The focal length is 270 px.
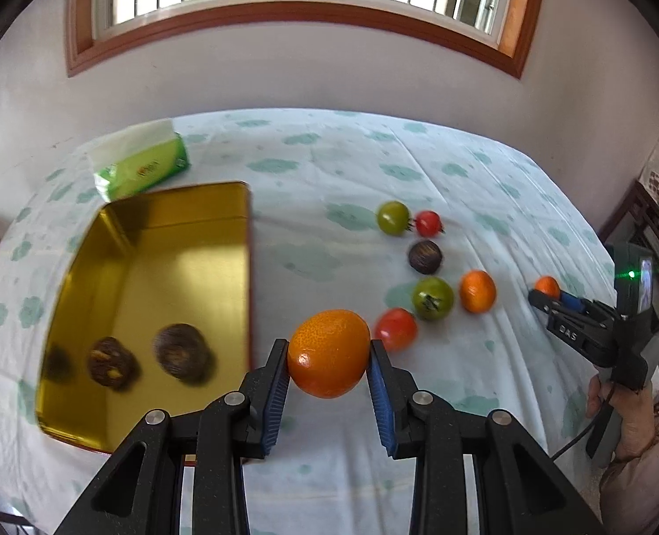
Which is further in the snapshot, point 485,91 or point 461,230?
point 485,91

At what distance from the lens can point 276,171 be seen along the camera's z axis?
34.7 cm

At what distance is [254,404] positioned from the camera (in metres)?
0.072

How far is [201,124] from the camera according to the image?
451 millimetres

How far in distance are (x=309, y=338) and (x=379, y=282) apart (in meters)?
0.153

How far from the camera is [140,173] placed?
10.96 inches

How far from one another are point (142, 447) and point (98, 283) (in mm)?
246

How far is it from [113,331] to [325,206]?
10.19 inches

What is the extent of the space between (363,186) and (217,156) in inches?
8.94

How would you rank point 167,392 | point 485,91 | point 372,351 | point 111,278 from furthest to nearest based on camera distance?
1. point 485,91
2. point 111,278
3. point 167,392
4. point 372,351

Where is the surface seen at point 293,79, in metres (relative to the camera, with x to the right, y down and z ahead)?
(-0.103, -0.541, 0.641)

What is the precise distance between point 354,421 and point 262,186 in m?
0.279

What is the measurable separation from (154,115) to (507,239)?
965 millimetres

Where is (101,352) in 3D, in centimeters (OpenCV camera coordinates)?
(-17.3, 6.2, 14.4)

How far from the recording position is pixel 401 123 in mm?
540

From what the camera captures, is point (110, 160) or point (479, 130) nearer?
point (110, 160)

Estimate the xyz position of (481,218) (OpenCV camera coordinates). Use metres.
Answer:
(0.215, -0.071, 0.338)

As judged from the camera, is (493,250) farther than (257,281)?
Yes

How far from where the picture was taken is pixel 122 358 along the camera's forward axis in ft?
0.504

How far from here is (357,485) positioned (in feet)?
0.448

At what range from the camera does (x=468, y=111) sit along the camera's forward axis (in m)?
0.731

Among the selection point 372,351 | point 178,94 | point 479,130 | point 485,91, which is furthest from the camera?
point 479,130

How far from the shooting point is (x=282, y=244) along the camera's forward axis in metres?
0.264
